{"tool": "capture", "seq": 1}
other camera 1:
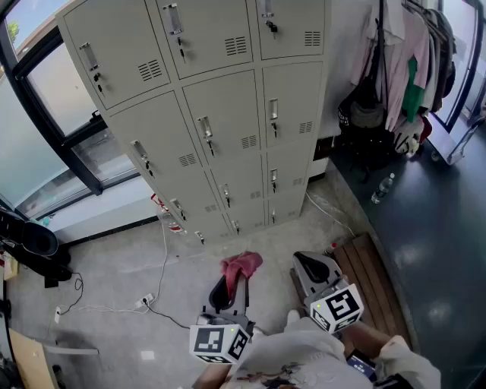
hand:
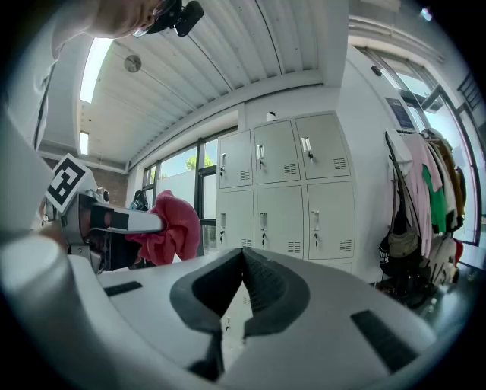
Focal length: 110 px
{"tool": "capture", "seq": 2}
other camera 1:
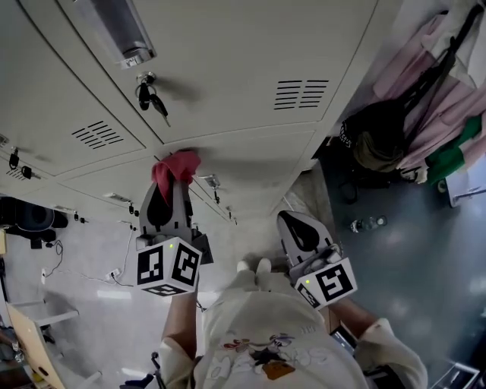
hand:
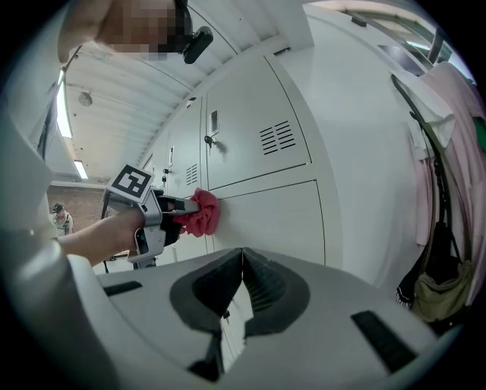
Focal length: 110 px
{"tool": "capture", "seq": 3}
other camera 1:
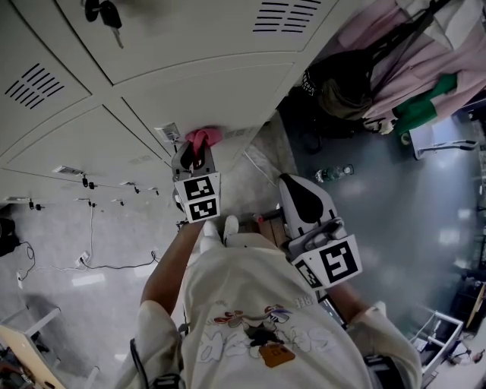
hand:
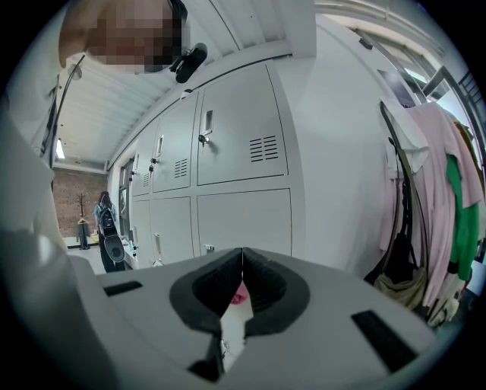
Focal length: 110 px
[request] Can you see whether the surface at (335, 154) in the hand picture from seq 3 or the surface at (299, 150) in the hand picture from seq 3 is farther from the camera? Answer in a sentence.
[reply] Looking at the surface at (335, 154) in the hand picture from seq 3 and the surface at (299, 150) in the hand picture from seq 3, the one further back is the surface at (335, 154) in the hand picture from seq 3.
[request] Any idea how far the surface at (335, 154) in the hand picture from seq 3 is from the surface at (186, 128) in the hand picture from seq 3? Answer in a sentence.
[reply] The segment joining the surface at (335, 154) in the hand picture from seq 3 and the surface at (186, 128) in the hand picture from seq 3 has a length of 79.9 centimeters.
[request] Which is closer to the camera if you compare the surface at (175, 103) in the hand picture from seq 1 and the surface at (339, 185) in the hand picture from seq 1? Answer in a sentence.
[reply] In the comparison between the surface at (175, 103) in the hand picture from seq 1 and the surface at (339, 185) in the hand picture from seq 1, the closer to the camera is the surface at (339, 185) in the hand picture from seq 1.
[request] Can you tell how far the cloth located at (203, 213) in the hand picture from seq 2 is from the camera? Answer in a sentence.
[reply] Relative to the camera, the cloth located at (203, 213) in the hand picture from seq 2 sits at a depth of 26.7 centimeters.
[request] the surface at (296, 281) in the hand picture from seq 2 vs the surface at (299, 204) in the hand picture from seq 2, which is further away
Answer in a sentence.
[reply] Measured from the camera, the farther of the surface at (296, 281) in the hand picture from seq 2 and the surface at (299, 204) in the hand picture from seq 2 is the surface at (299, 204) in the hand picture from seq 2.
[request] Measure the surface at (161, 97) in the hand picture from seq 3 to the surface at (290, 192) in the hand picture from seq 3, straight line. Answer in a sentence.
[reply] Going straight from the surface at (161, 97) in the hand picture from seq 3 to the surface at (290, 192) in the hand picture from seq 3 covers 213.5 centimeters.
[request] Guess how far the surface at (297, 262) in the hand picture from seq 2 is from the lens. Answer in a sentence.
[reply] The depth of the surface at (297, 262) in the hand picture from seq 2 is 7.4 centimeters.
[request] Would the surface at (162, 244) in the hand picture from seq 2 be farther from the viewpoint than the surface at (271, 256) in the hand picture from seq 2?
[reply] Yes.
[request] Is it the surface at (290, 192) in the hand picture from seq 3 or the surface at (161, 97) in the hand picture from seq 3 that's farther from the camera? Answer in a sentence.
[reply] Measured from the camera, the farther of the surface at (290, 192) in the hand picture from seq 3 and the surface at (161, 97) in the hand picture from seq 3 is the surface at (161, 97) in the hand picture from seq 3.
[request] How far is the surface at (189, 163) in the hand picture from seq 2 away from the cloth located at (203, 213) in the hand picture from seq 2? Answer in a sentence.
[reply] Between the surface at (189, 163) in the hand picture from seq 2 and the cloth located at (203, 213) in the hand picture from seq 2, the distance is 21.9 centimeters.
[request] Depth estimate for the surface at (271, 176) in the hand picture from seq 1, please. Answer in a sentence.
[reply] The scene depth at the surface at (271, 176) in the hand picture from seq 1 is 69.3 centimeters.
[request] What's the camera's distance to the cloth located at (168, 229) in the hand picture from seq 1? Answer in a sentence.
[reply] Seen from the camera, the cloth located at (168, 229) in the hand picture from seq 1 lies at a depth of 14.7 centimeters.
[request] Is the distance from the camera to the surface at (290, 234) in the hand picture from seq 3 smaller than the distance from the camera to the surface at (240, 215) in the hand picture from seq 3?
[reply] Yes.
